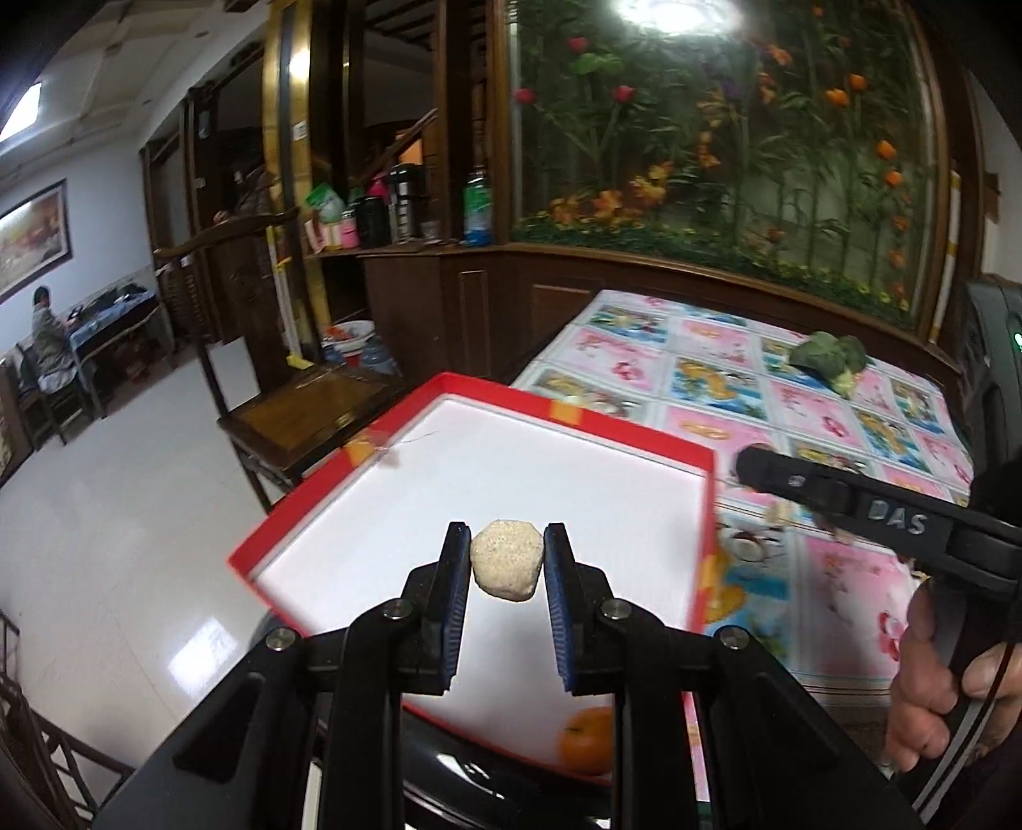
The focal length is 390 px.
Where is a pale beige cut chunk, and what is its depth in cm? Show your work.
Position in the image: (505, 548)
Endpoints: (501, 598), (510, 519)
Size in the image = sqrt((510 - 501)^2 + (598 - 519)^2) = 80 px
True size: about 2.5 cm
Depth = focal length * true size / size in the image = 390 * 2.5 / 80 = 12.2 cm
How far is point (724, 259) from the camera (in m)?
1.187
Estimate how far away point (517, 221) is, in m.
1.440
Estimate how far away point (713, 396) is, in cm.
42.9
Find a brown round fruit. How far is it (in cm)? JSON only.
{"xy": [587, 736], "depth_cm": 13.0}
